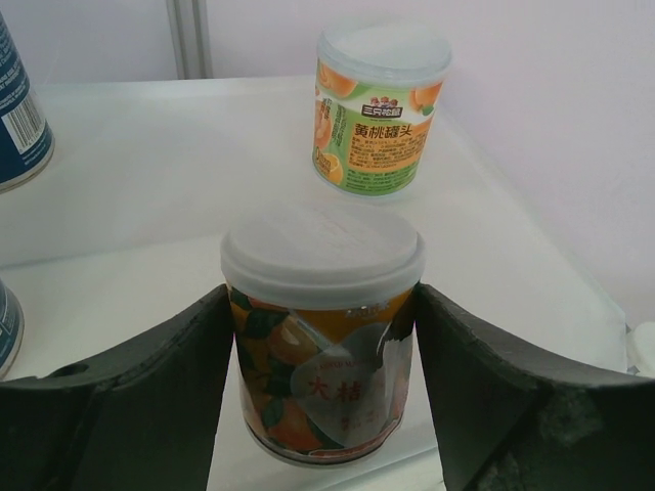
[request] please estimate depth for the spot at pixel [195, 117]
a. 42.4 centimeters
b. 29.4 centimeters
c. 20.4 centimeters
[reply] b.
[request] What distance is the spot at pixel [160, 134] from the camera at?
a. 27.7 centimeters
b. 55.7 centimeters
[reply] a.
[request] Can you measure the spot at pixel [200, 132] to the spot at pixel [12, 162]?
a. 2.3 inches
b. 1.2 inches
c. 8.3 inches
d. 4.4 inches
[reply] d.
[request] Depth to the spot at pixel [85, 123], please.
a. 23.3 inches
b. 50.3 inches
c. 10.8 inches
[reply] c.
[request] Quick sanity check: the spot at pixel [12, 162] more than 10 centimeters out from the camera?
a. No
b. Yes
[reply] b.
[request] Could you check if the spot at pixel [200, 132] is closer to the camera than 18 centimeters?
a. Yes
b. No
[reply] b.
